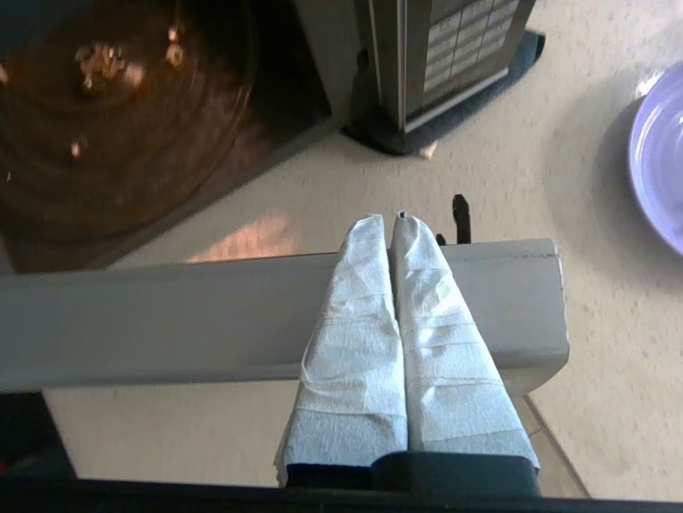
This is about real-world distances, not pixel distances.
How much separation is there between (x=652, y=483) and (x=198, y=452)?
0.385 m

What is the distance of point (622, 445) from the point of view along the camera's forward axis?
0.376 m

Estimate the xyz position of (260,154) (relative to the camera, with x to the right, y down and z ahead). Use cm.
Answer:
(-6.9, -8.7, 39.0)

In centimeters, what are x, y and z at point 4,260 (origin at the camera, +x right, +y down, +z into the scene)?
(-29.7, 0.3, 40.1)

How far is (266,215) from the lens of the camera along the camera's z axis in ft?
1.389

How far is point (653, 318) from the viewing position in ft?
1.256

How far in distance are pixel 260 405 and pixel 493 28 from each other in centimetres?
34.9

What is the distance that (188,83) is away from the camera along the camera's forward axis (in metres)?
0.386

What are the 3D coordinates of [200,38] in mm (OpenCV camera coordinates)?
(-119, -183, 384)

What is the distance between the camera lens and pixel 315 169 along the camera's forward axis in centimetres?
42.3

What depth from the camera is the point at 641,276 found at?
387 mm

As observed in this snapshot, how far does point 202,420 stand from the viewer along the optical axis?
16.19 inches

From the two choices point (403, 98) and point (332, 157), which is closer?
point (403, 98)

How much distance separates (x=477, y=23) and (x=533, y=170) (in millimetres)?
160

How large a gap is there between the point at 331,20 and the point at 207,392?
0.320 meters

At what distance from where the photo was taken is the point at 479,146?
41.1 centimetres

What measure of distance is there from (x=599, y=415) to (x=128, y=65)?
0.495 meters

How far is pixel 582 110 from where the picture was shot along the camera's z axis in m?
0.405

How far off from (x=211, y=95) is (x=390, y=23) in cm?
19.0
